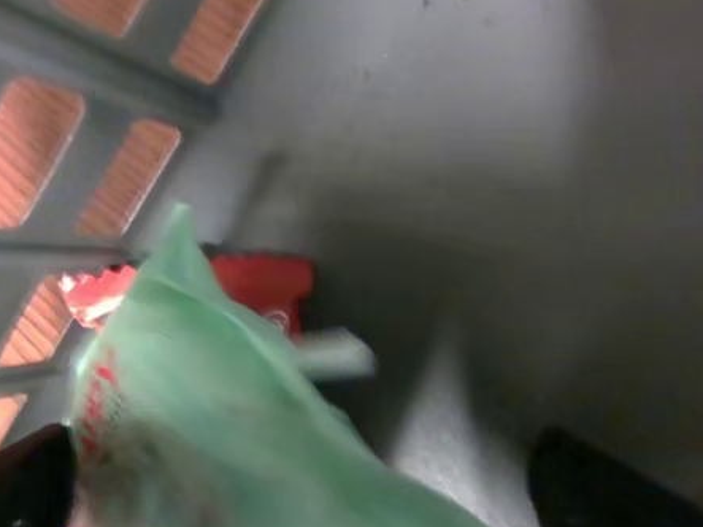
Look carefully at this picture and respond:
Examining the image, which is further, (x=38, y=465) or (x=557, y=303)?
(x=557, y=303)

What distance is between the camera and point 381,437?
0.110m

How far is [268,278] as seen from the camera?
0.333ft

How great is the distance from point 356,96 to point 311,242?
31 mm

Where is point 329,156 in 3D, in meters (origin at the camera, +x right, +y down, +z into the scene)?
(-0.005, -0.022, 0.106)

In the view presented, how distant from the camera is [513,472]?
103 millimetres

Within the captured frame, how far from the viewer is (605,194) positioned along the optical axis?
0.095m

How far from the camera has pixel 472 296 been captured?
0.336 ft

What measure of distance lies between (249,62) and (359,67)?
2.2 cm

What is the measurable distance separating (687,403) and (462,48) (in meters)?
0.074

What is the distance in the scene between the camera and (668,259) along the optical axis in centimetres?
9.3

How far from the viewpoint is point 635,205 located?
94mm

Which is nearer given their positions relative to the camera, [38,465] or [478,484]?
[38,465]

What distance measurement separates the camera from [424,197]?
4.06 inches

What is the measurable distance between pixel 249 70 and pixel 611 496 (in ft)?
0.308

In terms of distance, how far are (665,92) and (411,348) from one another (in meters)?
0.063

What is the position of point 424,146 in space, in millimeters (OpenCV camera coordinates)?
(14, -22, 102)

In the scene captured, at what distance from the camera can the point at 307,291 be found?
0.109 m

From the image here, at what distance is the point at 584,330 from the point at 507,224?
0.078 feet

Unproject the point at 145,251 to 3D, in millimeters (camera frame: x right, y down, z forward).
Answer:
(-45, -3, 109)
